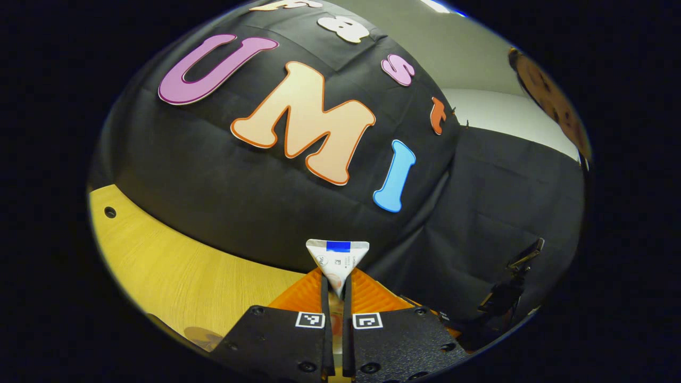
Along the camera's viewing axis, the toothpaste tube at (337,257) is 122 mm out.
The distance between the lens and the spot at pixel (473,189) is 779 mm.
In this photo, of the spot at pixel (302,226) and the spot at pixel (222,272), the more distant one is the spot at pixel (302,226).
Between the spot at pixel (297,116) and the spot at pixel (403,126), the one that comes first in depth is the spot at pixel (297,116).
